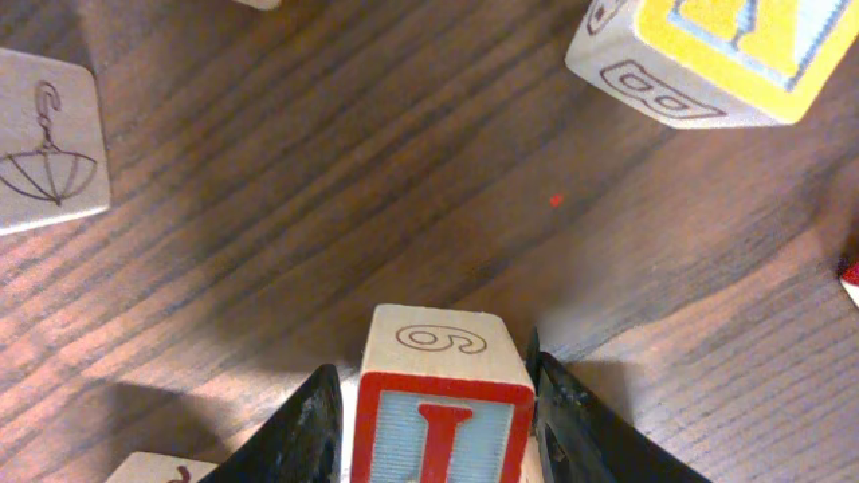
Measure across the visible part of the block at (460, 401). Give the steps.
Real span ≈ 3.0 cm
Endpoints: (359, 392), (533, 408)
Apparent span = √((533 - 359)² + (408 - 392)²) = 175 px
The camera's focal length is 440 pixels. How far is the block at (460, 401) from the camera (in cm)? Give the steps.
Distance = focal length · real span / apparent span = 440 · 3.0 / 175 = 7.5 cm
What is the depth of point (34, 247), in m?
0.097
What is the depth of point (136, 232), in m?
0.097
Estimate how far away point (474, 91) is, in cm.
9.3
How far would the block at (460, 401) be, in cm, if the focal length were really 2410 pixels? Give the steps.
Distance = focal length · real span / apparent span = 2410 · 3.0 / 175 = 41.3 cm
